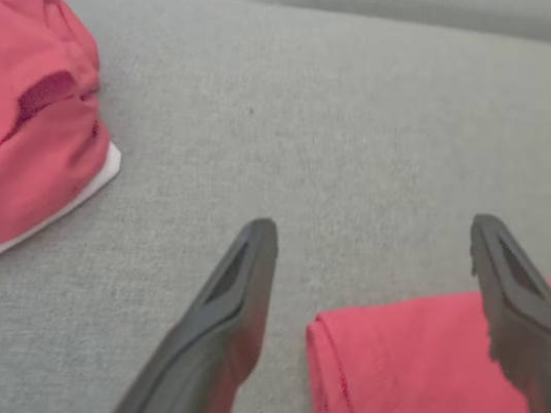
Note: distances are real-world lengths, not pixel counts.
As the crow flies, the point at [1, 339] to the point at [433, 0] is 56.4 centimetres.
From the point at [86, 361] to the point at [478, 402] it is 13.5 centimetres.
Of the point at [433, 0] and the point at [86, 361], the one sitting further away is the point at [433, 0].
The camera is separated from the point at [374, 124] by 28.7 centimetres.
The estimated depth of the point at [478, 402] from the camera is 17.0 centimetres.
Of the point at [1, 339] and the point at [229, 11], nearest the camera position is the point at [1, 339].
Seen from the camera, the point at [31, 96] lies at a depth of 22.0 centimetres.
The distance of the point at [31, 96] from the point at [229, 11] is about 21.0 centimetres.
